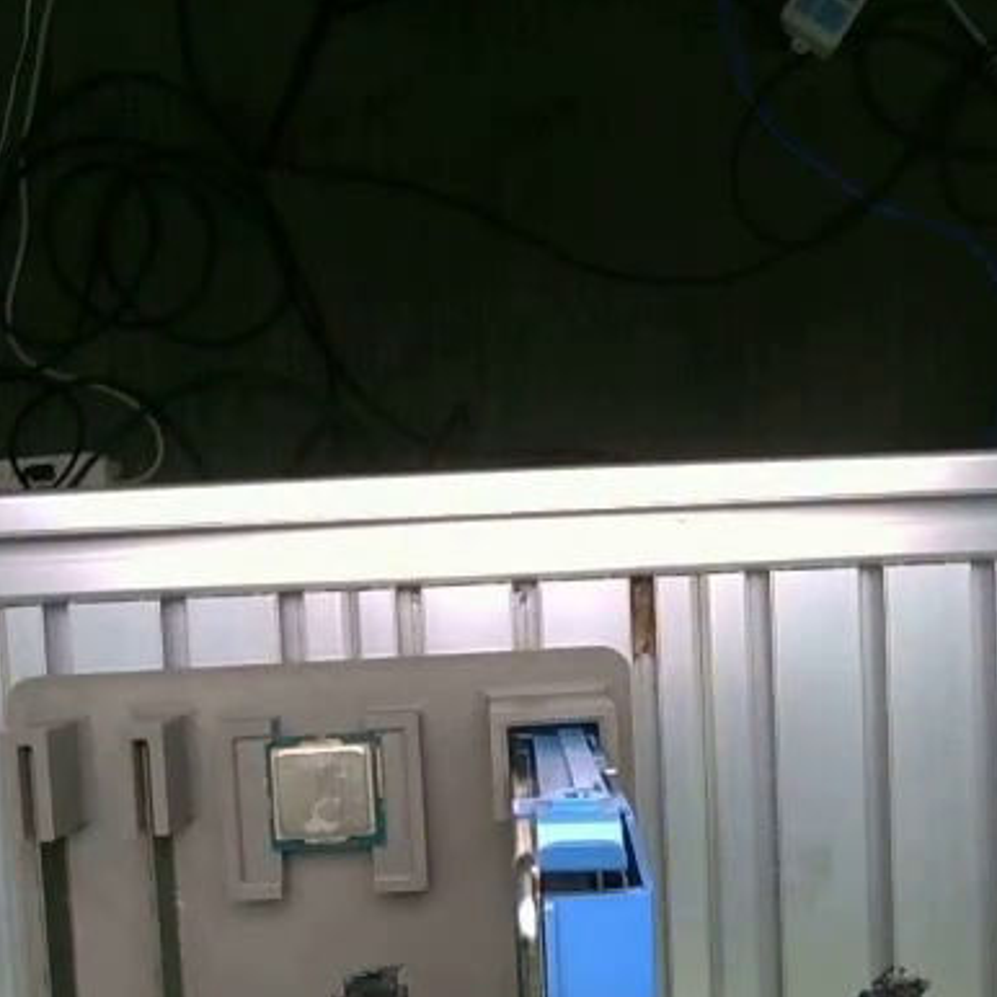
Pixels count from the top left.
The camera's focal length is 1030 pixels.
Please work out how wide the processor chip is. Measure in cm. Leave out the unit. 3.4
